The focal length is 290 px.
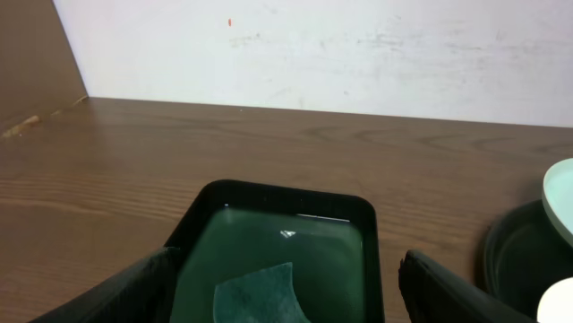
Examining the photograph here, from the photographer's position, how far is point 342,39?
0.518 m

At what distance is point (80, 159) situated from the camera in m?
0.439

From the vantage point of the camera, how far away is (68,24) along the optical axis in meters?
0.563

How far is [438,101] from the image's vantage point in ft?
1.839

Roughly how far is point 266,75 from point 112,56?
0.321 m

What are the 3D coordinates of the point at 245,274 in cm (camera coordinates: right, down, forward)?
(-4.0, 10.6, 27.4)

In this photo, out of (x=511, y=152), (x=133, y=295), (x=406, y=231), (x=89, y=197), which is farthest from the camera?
(x=511, y=152)

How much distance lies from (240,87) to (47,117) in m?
0.377

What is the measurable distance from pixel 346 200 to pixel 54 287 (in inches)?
11.38

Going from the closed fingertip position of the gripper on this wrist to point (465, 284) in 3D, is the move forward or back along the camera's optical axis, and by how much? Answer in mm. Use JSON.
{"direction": "back", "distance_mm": 26}

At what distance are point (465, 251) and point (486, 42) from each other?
38.8 cm

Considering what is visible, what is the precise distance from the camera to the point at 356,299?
0.833 feet

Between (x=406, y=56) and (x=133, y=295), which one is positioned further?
(x=406, y=56)

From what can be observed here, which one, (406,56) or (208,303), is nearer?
(208,303)

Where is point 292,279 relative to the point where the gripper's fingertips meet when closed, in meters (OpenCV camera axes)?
(0.005, 0.075, 0.174)

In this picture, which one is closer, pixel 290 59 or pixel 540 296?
pixel 540 296

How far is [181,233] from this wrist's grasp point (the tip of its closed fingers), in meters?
0.216

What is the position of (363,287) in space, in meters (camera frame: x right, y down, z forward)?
(0.068, 0.114, 0.263)

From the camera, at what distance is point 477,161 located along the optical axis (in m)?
0.451

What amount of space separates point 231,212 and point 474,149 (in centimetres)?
41.1

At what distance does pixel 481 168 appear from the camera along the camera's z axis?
0.434 m

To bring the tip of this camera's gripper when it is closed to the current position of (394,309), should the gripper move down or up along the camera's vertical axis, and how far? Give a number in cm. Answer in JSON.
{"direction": "down", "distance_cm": 9.3}

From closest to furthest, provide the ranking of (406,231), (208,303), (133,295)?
(133,295) < (208,303) < (406,231)

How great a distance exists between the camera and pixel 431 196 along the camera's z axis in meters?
0.380

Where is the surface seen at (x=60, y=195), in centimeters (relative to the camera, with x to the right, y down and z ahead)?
(-29.2, 4.2, 36.8)

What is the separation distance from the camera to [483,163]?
1.463 ft

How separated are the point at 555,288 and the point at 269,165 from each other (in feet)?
1.092
